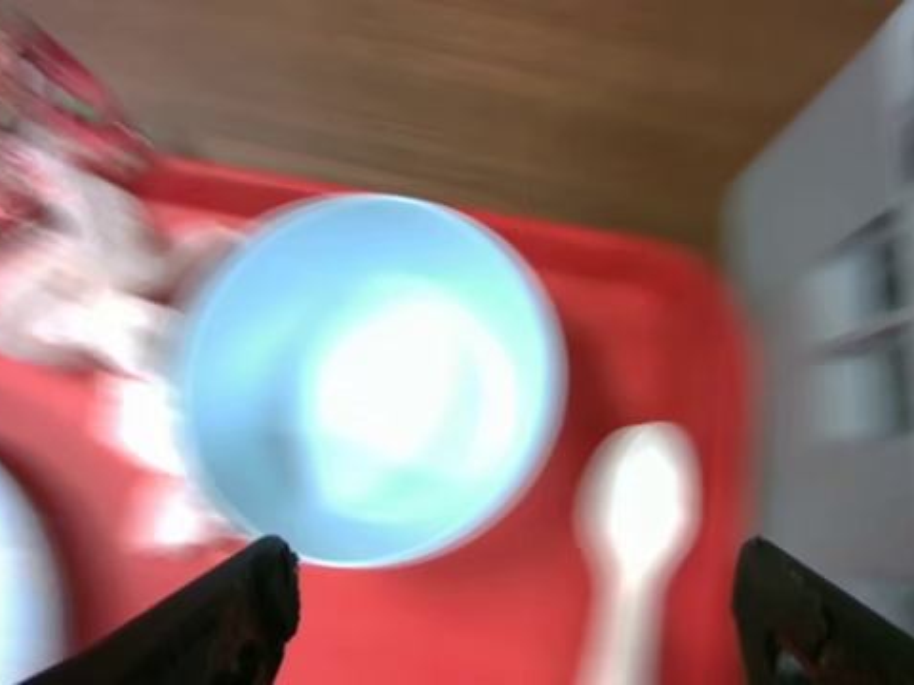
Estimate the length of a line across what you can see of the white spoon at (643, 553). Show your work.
Real size ≈ 3.6 cm
Edges: (585, 553), (684, 553)
Apparent size = 684 - 585 = 99 px
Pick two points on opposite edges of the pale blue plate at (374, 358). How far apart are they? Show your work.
Real size ≈ 11.7 cm
Edges: (371, 196), (371, 566)
Apparent size = 566 - 196 = 370 px
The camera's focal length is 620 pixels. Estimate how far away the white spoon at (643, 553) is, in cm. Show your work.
Depth = focal length · real size / apparent size = 620 · 3.6 / 99 = 22.5 cm
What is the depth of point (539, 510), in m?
0.231
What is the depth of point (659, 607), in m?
0.221
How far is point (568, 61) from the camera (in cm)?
28.7
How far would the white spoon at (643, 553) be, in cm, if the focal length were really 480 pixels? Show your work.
Depth = focal length · real size / apparent size = 480 · 3.6 / 99 = 17.5 cm
